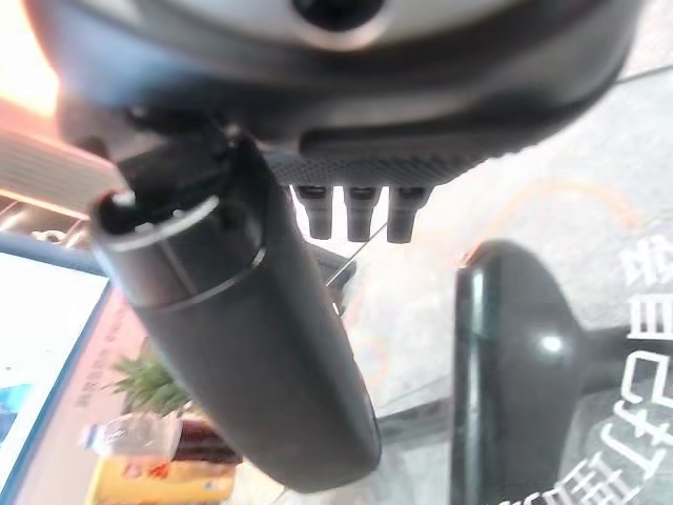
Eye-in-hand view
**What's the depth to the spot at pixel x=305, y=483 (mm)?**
89 mm

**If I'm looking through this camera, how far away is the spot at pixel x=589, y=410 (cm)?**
17 cm

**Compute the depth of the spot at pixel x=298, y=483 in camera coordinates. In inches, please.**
4 in

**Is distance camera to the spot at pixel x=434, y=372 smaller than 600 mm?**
yep

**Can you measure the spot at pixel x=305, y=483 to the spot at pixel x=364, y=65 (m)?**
0.10 m

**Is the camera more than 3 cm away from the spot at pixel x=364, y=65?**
yep

